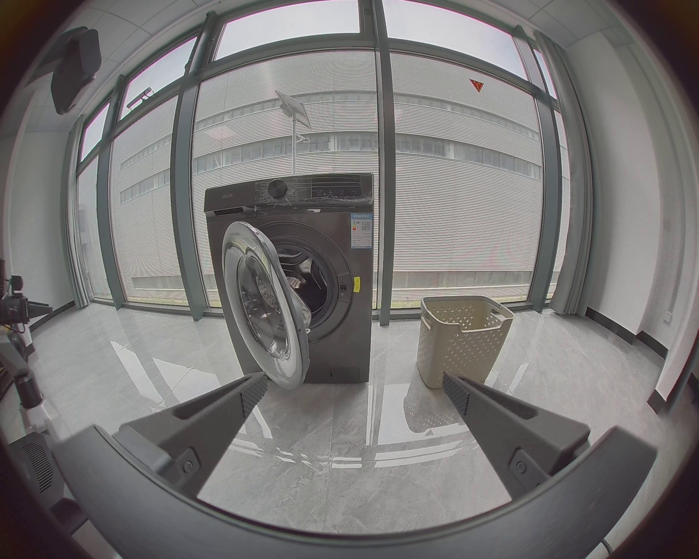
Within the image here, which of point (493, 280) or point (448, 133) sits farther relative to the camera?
point (493, 280)

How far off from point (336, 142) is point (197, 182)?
1.072 m

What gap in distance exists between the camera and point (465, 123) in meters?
0.944

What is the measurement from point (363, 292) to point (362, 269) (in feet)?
0.271

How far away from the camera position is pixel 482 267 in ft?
4.206

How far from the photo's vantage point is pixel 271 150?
1.049 meters

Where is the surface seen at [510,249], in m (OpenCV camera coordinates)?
(1.296, -0.242, 1.240)

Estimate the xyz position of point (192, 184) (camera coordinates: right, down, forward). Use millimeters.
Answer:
(-1198, -722, 1081)

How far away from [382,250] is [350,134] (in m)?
0.779

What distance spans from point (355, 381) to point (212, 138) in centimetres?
181.9

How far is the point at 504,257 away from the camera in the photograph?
125.9cm

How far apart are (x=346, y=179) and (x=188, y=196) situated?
4.476ft

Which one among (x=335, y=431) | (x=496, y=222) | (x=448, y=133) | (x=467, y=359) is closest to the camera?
(x=335, y=431)

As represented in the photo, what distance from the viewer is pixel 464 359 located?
65.6 cm

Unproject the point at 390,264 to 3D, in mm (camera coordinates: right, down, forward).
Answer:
(246, -94, 1135)

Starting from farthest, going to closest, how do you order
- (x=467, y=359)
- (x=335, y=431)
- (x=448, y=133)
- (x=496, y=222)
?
1. (x=496, y=222)
2. (x=448, y=133)
3. (x=467, y=359)
4. (x=335, y=431)

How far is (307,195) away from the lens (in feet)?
1.747

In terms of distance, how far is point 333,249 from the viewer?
1.949ft

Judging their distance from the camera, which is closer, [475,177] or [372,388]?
[372,388]

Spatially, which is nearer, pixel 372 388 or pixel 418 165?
pixel 372 388

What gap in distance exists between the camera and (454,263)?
1270 millimetres

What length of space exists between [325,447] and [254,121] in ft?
5.921

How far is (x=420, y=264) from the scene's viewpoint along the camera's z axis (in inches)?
49.76
